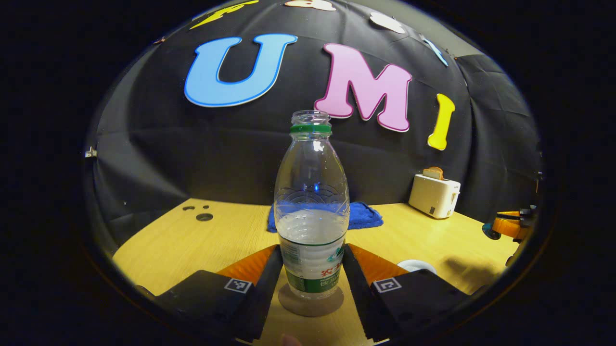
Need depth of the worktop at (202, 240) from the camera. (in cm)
Looks like 25.6 cm.
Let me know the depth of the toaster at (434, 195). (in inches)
It's about 18.0 in away.
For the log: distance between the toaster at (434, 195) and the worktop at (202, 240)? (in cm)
About 75.3 cm, straight-line.
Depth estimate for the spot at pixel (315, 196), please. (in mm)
Approximately 97 mm.
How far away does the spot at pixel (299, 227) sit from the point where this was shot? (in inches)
3.9 in or so.
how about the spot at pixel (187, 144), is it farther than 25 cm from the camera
yes
